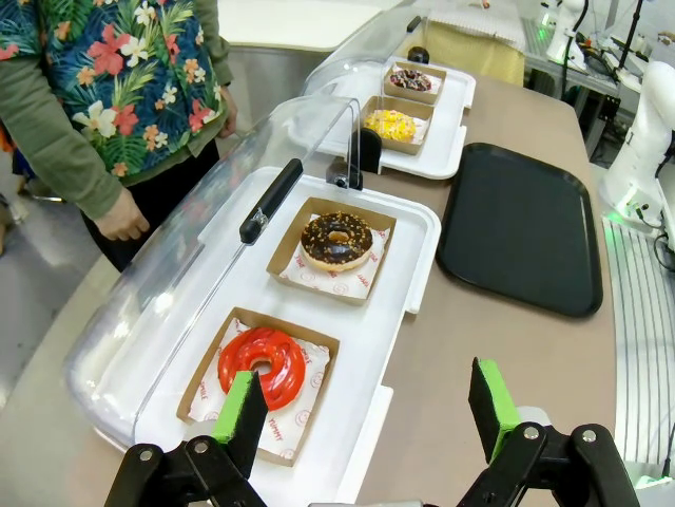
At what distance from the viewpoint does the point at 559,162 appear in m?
0.684

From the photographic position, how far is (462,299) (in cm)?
47.6

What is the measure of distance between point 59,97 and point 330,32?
0.909m

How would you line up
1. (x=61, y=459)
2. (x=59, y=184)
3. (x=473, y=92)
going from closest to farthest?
(x=59, y=184), (x=473, y=92), (x=61, y=459)

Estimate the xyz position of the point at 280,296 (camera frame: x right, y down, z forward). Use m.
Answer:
(-0.071, 0.046, 0.471)

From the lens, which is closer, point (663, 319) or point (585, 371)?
point (585, 371)

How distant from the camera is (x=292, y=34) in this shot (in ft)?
3.559

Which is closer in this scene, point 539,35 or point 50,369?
point 50,369

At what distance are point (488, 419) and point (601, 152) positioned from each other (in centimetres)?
236.7

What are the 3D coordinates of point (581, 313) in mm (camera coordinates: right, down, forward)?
(338, 75, 452)

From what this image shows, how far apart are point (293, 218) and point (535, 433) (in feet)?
1.618

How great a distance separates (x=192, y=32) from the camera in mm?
578

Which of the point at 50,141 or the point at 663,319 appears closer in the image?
the point at 50,141

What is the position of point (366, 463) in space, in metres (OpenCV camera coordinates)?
(0.028, 0.196, 0.331)

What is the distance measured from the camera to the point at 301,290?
18.75 inches

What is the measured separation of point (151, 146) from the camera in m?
0.618

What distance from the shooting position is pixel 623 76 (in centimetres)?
127.5

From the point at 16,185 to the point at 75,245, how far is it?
0.888m

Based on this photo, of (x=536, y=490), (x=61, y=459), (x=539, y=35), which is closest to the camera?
(x=536, y=490)

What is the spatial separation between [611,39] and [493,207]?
212.7cm

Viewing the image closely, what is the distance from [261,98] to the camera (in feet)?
5.012

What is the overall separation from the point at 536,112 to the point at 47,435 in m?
1.971

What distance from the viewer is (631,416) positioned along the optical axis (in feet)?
1.575
